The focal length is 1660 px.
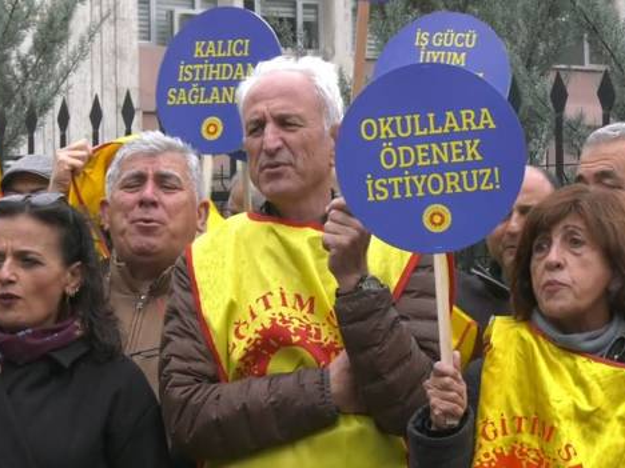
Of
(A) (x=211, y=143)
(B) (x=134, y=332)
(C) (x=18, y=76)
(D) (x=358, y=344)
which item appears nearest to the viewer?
(D) (x=358, y=344)

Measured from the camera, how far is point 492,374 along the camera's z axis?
12.4ft

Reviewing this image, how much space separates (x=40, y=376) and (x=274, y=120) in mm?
817

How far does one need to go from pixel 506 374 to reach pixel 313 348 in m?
0.45

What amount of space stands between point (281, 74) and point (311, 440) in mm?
888

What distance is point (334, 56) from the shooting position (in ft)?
60.8

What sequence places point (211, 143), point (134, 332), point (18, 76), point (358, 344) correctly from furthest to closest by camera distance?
point (18, 76) > point (211, 143) > point (134, 332) > point (358, 344)

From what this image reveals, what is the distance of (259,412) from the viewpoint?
3.68 m

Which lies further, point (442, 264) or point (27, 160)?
point (27, 160)

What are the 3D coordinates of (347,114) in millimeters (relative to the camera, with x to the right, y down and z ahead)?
(77, -262, 3622)

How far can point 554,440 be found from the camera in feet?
12.1

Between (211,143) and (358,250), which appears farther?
(211,143)

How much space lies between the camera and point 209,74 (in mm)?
5741

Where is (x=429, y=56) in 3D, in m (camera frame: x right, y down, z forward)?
(0.40, -0.60, 5.63)

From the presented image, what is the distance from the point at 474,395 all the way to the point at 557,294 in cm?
31

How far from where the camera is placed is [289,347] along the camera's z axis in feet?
12.5

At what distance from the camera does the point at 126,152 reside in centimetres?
477

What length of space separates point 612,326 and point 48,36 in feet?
24.9

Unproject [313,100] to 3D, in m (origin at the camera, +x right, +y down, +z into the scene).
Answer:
(0.00, -0.32, 3.96)

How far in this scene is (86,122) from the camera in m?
16.9

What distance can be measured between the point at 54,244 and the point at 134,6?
47.4 ft

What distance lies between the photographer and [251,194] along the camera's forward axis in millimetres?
5744

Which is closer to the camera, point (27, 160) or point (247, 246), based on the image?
point (247, 246)
